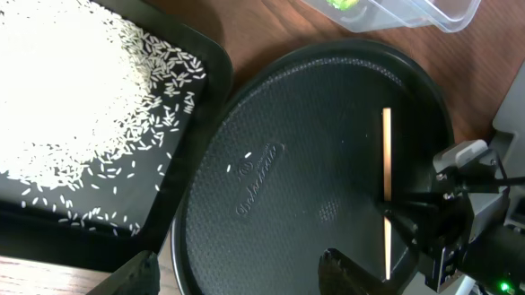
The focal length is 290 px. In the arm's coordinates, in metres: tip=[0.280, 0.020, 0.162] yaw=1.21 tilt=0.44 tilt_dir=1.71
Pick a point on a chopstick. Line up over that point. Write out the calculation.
Chopstick: at (386, 108)
Going straight down, the gripper lands at: (162, 155)
Offset right in the image ≈ 0.247 m
Offset up in the image ≈ 0.034 m
Image right, in the arm's axes = (cos(yaw), sin(yaw)) = (cos(1.21), sin(1.21)) = (0.353, 0.936)
Image up, in the arm's axes = (-sin(yaw), cos(yaw)) = (-0.936, 0.353)
Move = offset right × image right + offset up × image up = 0.247 × (0.353, 0.936) + 0.034 × (-0.936, 0.353) = (0.055, 0.243) m
New position = tip + move = (0.280, 0.020) + (0.055, 0.243) = (0.335, 0.263) m
Length of the move = √(0.055² + 0.243²) = 0.249 m
Lined up before moving (within 0.02 m)? 0.249 ≥ 0.02, so no
